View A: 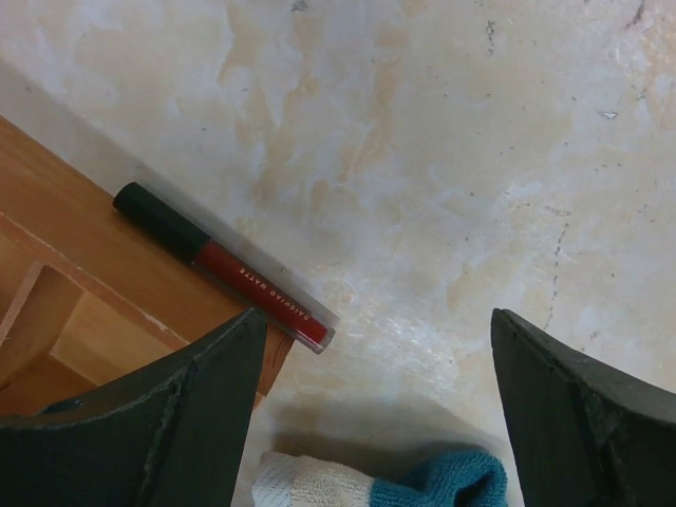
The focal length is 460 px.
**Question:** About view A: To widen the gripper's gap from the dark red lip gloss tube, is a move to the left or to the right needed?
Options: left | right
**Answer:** right

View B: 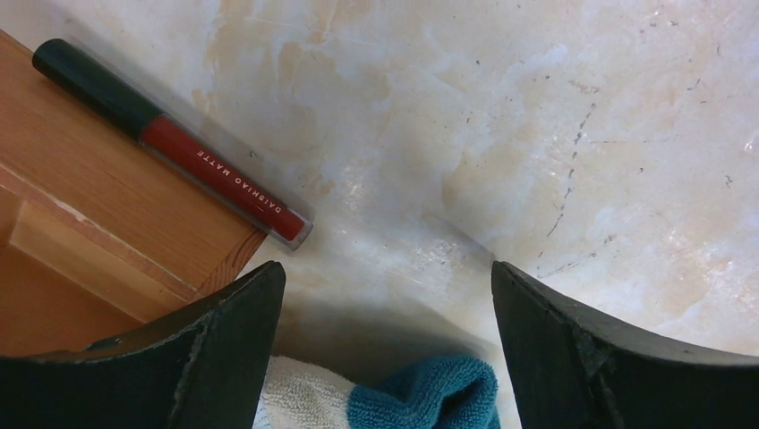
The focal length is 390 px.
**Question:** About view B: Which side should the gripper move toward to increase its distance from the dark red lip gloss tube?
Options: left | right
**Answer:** right

